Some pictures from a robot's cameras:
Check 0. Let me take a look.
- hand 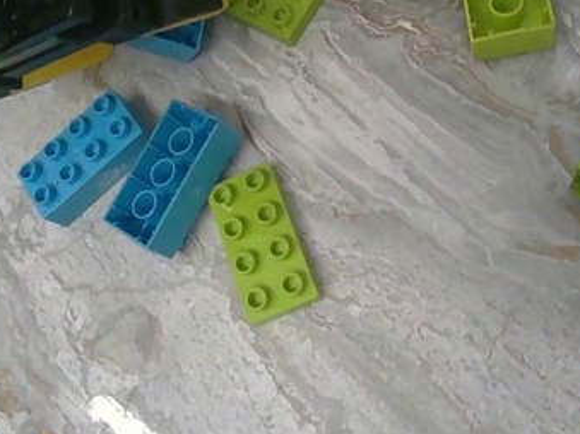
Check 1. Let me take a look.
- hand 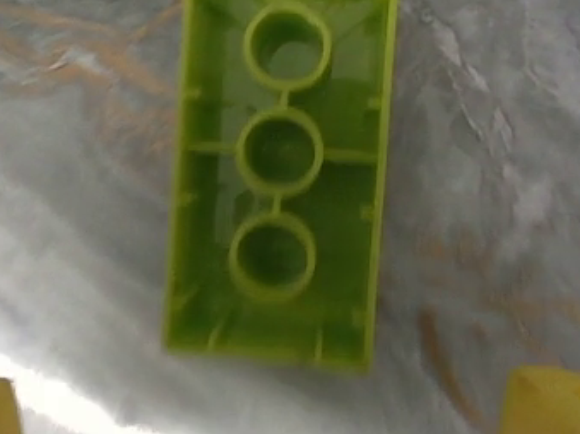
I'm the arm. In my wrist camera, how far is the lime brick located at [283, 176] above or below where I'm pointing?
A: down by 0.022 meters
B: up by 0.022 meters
B
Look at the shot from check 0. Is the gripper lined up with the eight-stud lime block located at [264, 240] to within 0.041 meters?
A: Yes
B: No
B
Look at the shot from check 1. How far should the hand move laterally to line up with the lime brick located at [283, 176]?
Right by 0.004 meters.
